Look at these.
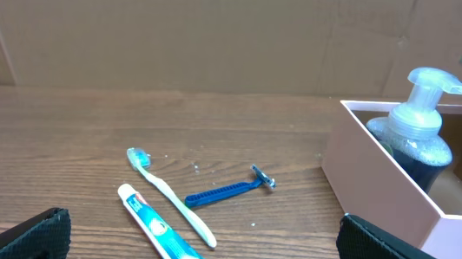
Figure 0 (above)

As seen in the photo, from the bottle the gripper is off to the left.
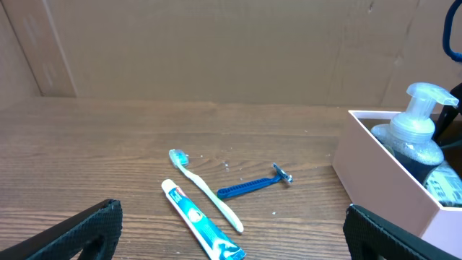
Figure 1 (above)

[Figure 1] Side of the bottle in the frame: right.
